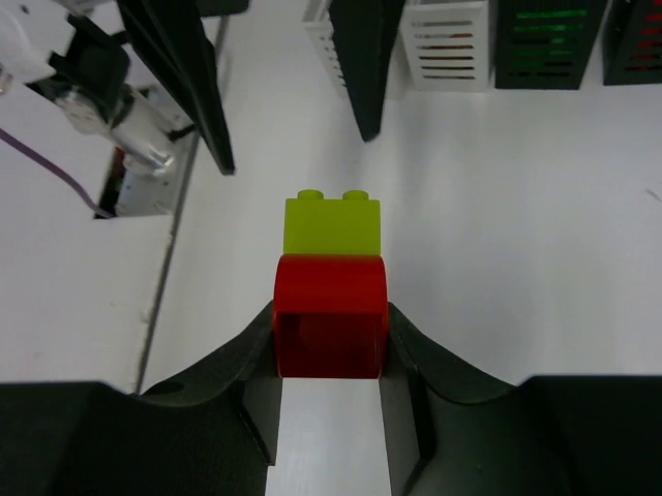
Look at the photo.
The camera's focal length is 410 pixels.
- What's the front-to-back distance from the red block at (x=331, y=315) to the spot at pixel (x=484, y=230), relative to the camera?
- about 24.3 centimeters
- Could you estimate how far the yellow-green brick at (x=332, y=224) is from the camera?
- about 13.4 centimeters
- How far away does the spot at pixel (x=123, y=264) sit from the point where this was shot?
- about 47.8 centimeters
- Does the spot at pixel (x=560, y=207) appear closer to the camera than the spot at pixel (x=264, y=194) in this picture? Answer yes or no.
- yes
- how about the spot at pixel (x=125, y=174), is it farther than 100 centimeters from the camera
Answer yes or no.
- no
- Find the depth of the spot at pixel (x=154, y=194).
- about 49.2 centimeters
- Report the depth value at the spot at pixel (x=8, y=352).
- about 49.2 centimeters
